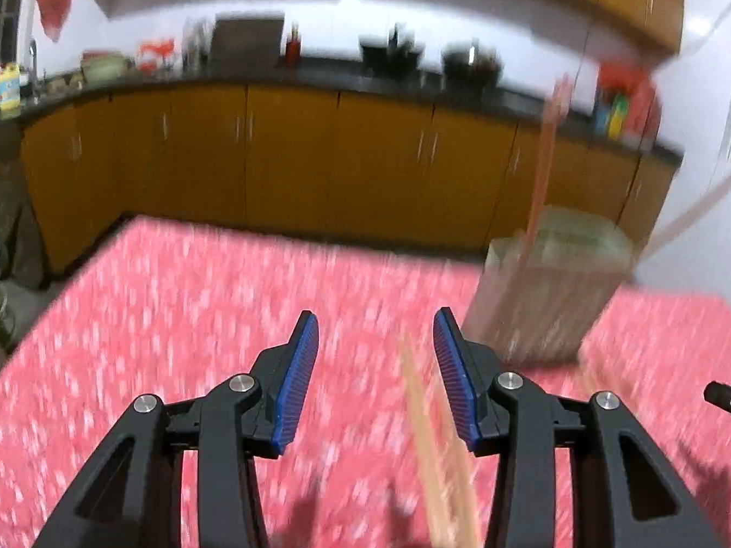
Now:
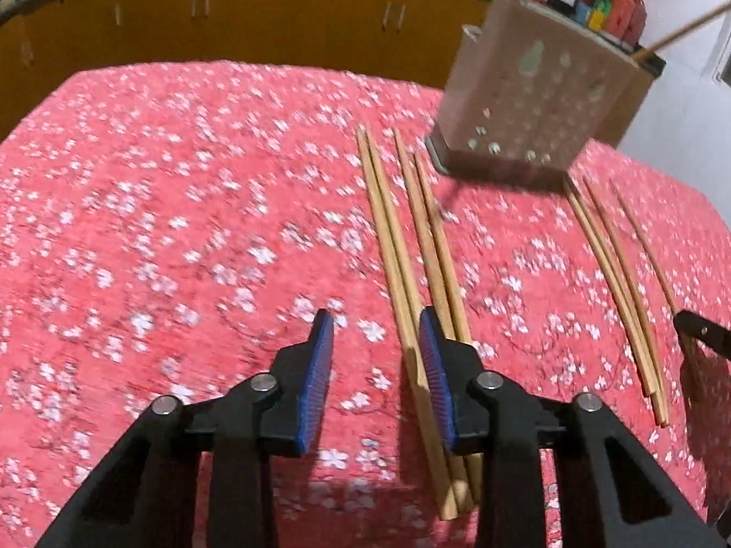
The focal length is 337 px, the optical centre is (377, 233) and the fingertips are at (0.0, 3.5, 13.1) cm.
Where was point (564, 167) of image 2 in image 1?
[578, 342]
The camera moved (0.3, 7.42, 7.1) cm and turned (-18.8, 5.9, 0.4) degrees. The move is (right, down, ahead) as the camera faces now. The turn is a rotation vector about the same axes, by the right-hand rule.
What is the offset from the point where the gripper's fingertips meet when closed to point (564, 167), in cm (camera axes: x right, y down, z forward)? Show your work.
Same point in image 1: (578, 342)
Lens distortion: too large to triangulate
Estimated depth ≈ 26.2 cm
Right of the camera ≈ 16.7 cm
Down from the camera ≈ -5.8 cm
From the fingertips = (right, down, depth) - fingertips = (16.7, -5.8, 26.2) - (0.0, 3.5, 13.1) = (16.7, -9.3, 13.1) cm
Between the fingers? no
